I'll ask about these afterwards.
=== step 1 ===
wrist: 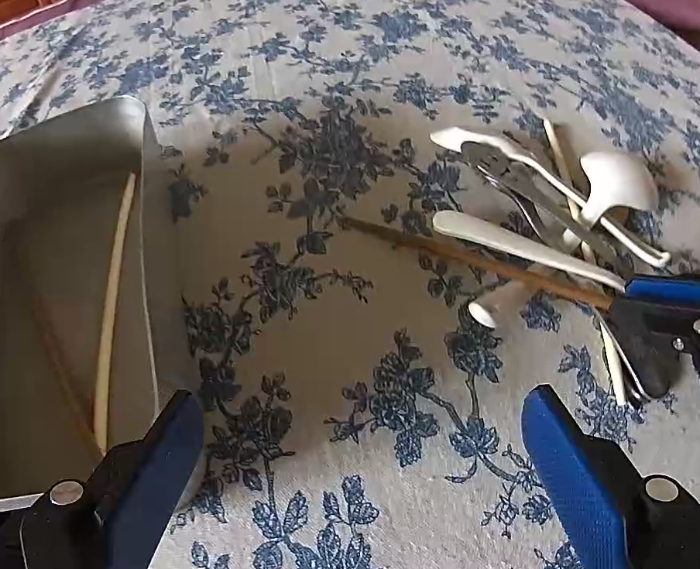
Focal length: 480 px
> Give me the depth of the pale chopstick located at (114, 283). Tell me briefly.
Roughly 219 millimetres from the viewpoint.
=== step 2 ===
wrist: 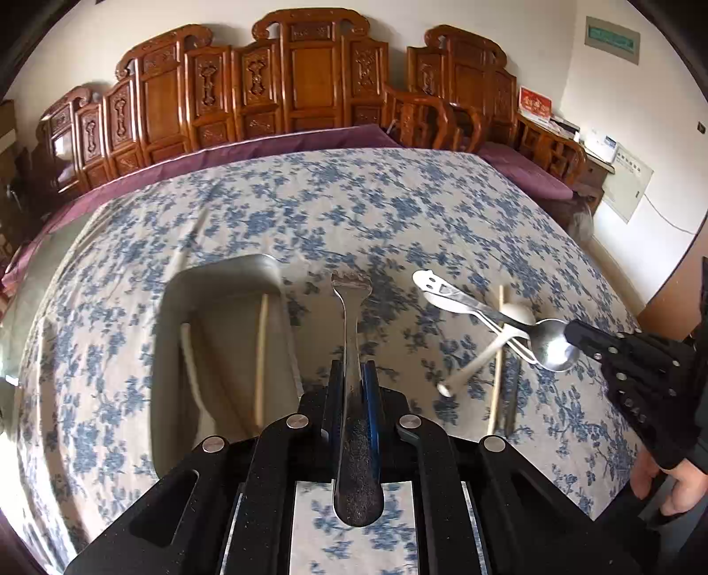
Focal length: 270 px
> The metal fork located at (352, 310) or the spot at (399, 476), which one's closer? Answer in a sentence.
The spot at (399, 476) is nearer.
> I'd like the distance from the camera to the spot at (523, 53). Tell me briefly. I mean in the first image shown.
351 millimetres, roughly.
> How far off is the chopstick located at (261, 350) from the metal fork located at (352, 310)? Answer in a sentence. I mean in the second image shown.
It's about 137 millimetres.
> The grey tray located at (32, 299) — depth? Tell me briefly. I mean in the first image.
Around 215 millimetres.
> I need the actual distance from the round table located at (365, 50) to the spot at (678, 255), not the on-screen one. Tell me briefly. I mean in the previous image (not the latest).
approx 277 millimetres
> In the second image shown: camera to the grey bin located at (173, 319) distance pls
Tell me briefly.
Close to 227 millimetres.
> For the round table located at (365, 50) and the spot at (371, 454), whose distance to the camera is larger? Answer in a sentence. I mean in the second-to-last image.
My answer is the round table located at (365, 50).
